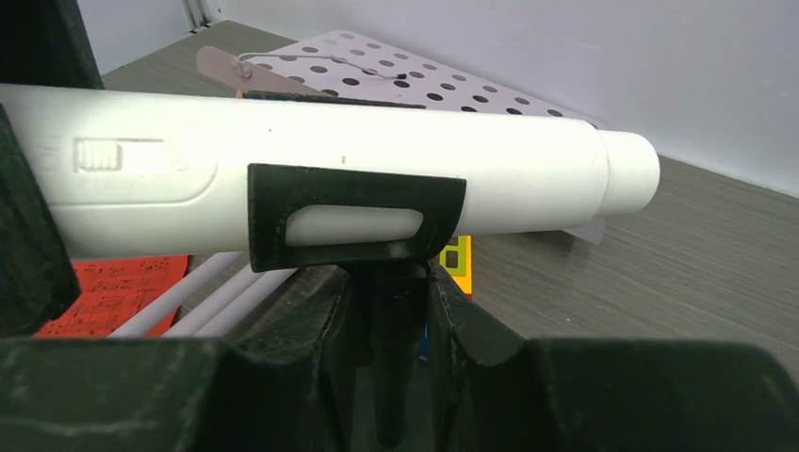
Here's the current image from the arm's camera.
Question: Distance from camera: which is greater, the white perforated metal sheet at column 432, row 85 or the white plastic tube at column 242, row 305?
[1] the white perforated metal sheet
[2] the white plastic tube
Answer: [1]

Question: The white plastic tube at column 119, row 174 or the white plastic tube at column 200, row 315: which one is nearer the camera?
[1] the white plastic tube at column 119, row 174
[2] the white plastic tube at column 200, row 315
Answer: [1]

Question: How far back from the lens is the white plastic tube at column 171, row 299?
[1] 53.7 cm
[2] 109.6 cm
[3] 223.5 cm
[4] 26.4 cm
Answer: [4]

